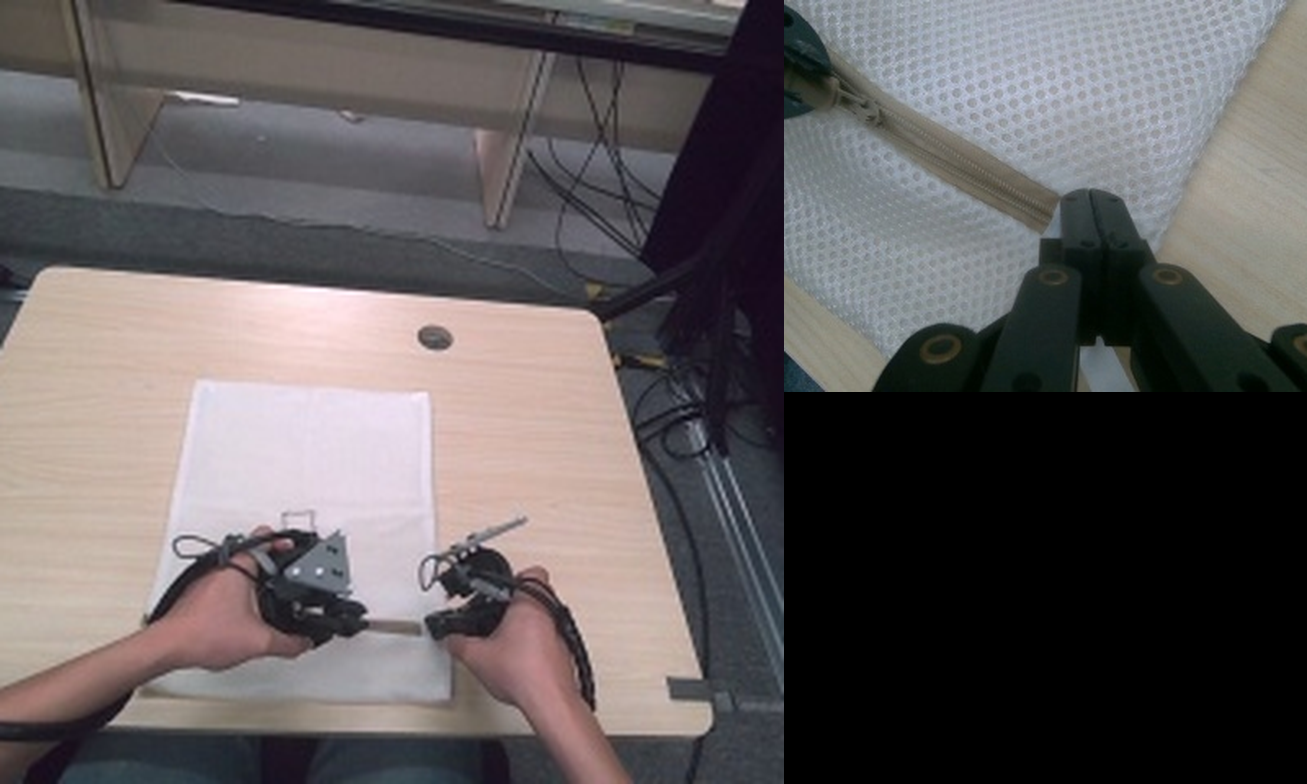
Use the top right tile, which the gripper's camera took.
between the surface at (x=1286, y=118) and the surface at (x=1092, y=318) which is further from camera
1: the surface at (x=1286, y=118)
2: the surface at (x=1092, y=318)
1

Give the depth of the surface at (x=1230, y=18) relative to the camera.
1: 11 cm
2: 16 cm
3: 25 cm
1

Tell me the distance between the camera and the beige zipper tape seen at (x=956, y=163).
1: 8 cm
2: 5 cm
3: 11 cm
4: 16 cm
3

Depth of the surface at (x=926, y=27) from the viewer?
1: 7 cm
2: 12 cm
2

